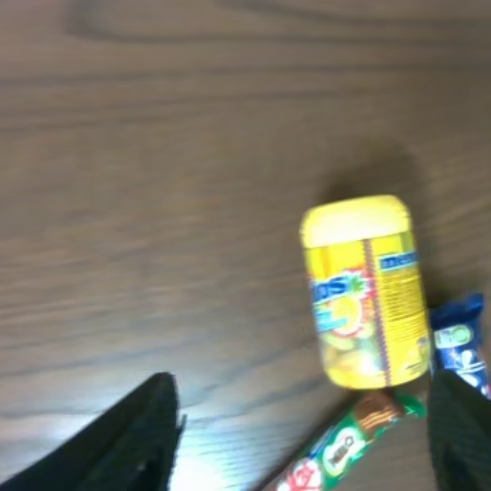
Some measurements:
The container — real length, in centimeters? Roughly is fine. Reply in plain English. I'd guess 9 cm.
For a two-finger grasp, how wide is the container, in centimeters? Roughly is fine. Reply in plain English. 5 cm wide.
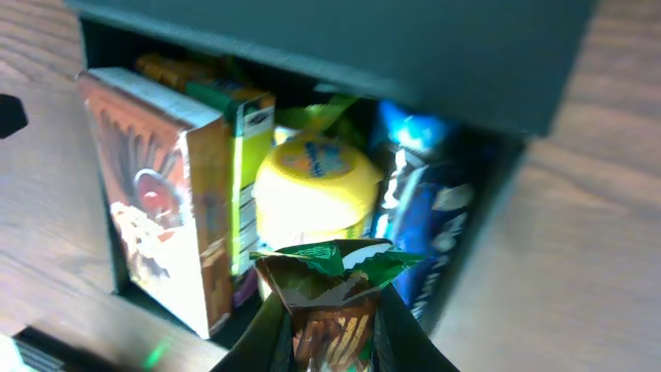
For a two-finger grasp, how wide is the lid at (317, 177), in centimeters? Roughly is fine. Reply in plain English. 5 cm wide.
